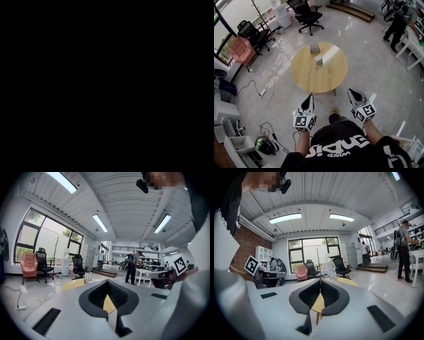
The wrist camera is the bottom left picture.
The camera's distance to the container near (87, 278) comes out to 0.6m.
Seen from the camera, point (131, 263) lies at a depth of 2.0m.
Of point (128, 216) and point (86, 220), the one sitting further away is point (86, 220).
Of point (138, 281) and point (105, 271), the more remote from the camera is point (105, 271).
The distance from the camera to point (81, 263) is 2.1m.
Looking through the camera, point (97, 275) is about 3.0m away.
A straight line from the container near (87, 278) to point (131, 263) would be 2.0m long.
